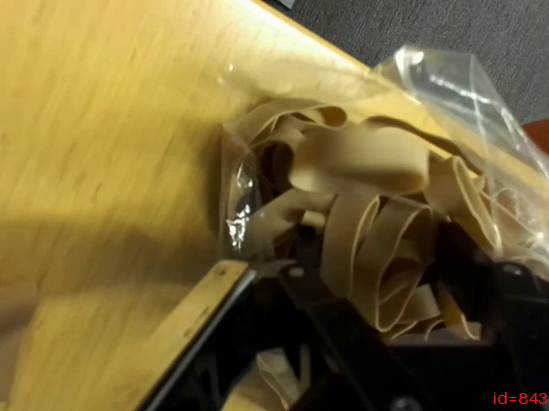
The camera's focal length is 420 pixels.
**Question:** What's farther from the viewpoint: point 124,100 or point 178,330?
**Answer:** point 124,100

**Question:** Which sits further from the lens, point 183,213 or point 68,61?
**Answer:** point 183,213

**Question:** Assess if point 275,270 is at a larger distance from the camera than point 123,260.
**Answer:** No

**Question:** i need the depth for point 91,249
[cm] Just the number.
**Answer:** 17.9

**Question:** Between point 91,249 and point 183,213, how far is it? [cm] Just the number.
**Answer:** 3.9

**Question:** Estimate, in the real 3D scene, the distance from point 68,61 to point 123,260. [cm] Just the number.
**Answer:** 8.1

